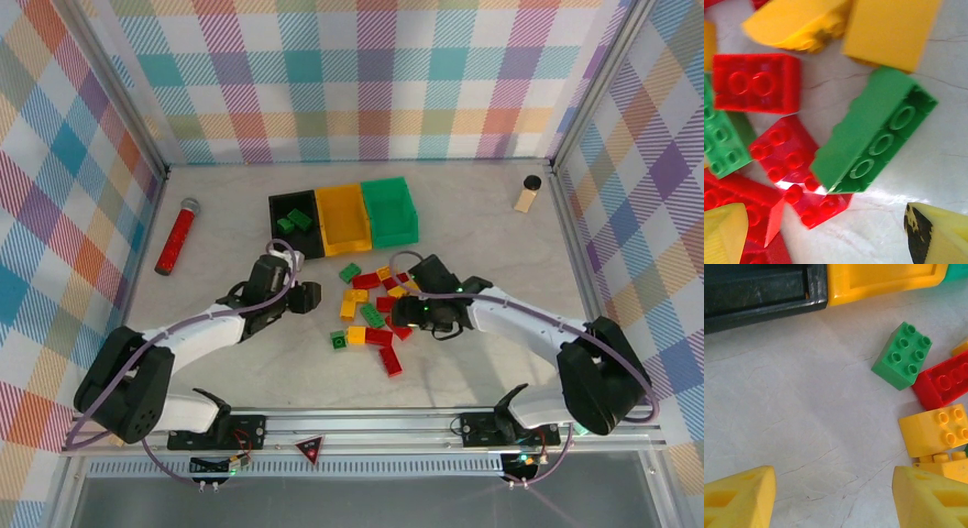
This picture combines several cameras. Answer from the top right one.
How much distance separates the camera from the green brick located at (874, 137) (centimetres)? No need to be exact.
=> Approx. 10 cm.
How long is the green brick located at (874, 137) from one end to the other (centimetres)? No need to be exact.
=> Approx. 6 cm.
